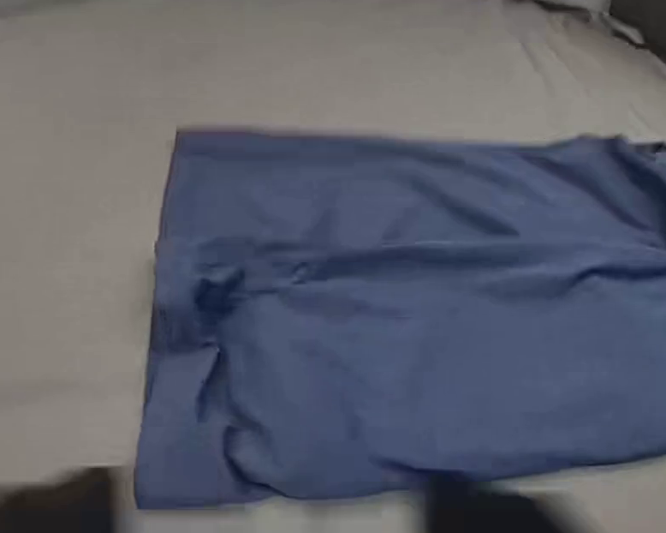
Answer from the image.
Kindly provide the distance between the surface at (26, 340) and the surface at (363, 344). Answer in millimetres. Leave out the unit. 207
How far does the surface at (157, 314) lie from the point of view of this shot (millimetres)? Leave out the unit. 275
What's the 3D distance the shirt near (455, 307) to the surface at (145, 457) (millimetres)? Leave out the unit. 211
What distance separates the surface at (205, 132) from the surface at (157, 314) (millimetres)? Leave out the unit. 239
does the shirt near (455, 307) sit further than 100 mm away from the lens yes
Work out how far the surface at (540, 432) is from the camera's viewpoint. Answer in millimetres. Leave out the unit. 254
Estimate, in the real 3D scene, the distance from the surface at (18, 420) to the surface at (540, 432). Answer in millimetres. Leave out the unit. 291
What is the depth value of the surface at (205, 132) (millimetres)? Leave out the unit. 452
